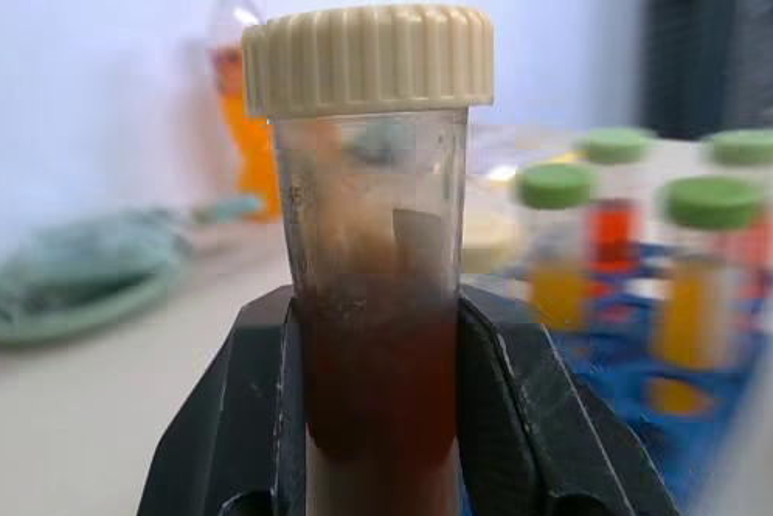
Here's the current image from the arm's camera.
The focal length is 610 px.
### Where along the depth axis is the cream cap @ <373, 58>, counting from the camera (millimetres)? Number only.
68

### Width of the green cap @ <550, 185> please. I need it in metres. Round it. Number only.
0.03

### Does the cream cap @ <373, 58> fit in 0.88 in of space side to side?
Yes.

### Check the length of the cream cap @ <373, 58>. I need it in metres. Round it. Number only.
0.03

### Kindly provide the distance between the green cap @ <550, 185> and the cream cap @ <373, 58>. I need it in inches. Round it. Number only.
9

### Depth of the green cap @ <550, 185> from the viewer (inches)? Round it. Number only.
11

